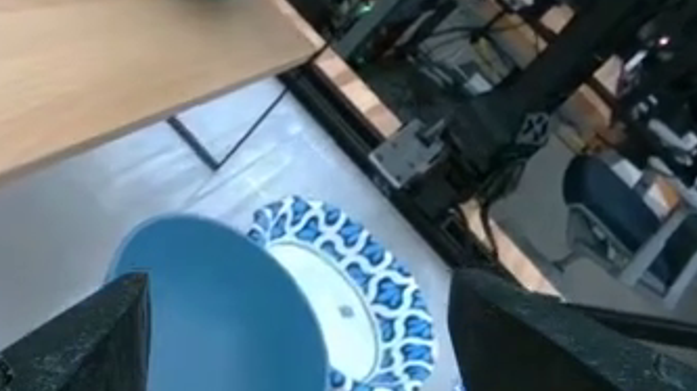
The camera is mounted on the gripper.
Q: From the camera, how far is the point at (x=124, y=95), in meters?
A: 0.328 m
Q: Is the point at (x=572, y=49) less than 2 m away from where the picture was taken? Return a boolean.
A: True
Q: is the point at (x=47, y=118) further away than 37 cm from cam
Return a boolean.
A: False
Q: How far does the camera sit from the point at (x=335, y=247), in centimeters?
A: 60.9 cm
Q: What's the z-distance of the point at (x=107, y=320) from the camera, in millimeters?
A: 81 mm
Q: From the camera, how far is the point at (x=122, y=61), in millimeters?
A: 345 mm
